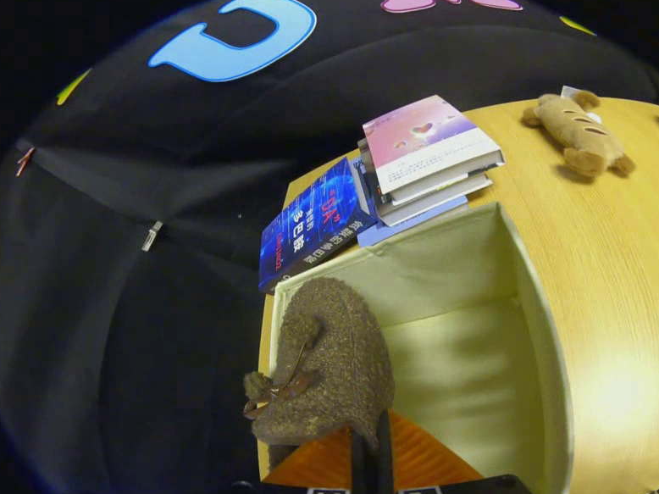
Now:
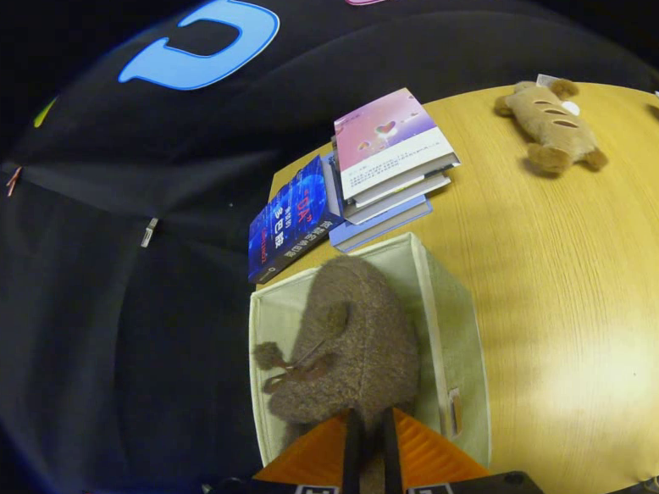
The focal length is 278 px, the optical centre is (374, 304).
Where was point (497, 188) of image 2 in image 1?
[535, 193]
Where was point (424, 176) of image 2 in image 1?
[468, 175]
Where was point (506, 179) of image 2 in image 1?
[543, 184]
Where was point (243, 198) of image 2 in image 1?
[253, 210]
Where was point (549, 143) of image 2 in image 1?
[584, 148]
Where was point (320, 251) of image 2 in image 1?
[344, 256]
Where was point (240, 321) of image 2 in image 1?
[241, 333]
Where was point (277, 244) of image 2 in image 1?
[296, 248]
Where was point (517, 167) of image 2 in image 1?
[552, 173]
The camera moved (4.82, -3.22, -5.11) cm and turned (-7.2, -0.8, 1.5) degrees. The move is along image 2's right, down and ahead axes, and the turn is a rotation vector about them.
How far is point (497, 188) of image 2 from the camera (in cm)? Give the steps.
Match in image 1: (535, 193)
Lens distortion: too large to triangulate
Estimated depth ≈ 33.1 cm
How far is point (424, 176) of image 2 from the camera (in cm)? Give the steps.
Match in image 1: (468, 175)
Lens distortion: too large to triangulate
Estimated depth ≈ 31.0 cm
